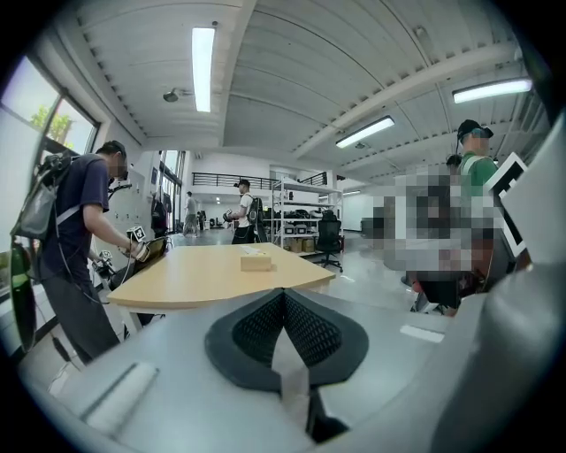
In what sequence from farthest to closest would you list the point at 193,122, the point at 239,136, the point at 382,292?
the point at 239,136 > the point at 193,122 > the point at 382,292

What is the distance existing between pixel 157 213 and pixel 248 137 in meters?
2.54

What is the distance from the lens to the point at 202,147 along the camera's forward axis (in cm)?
233.9

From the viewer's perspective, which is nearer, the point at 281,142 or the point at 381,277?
the point at 381,277

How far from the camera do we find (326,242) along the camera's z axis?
2.68 metres

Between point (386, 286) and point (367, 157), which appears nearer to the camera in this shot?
point (386, 286)

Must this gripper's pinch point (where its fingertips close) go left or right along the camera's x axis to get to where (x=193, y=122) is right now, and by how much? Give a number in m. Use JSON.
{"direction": "left", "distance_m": 1.606}

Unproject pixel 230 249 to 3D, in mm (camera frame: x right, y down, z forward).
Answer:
(-439, 214, 1103)

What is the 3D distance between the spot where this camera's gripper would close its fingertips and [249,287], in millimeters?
478

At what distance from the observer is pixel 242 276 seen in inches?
24.20

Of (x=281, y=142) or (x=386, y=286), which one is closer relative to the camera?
(x=386, y=286)

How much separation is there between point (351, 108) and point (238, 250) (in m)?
2.60

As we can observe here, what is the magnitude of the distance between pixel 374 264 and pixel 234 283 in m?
3.06

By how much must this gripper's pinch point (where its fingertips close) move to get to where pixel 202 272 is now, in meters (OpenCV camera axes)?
(-0.413, 0.192, 0.497)

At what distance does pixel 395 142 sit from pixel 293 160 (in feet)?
8.43

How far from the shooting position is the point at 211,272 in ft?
2.04

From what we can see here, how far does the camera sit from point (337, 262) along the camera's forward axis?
2629mm

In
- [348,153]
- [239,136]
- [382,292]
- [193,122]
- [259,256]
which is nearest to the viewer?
[259,256]

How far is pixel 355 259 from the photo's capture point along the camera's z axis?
2961 millimetres

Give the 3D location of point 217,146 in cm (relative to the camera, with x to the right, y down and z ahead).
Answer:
(-135.8, -166.9, 244.1)

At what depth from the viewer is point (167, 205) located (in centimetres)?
261.7

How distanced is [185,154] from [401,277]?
778.3cm

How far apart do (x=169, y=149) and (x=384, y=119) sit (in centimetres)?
383.9

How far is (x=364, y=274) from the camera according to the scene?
2.14 m

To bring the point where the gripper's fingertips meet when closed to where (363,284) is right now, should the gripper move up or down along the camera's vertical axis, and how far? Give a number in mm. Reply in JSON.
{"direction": "down", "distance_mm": 880}

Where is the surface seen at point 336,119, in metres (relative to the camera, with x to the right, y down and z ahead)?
(0.970, -1.857, 1.905)

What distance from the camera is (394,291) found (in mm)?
1500
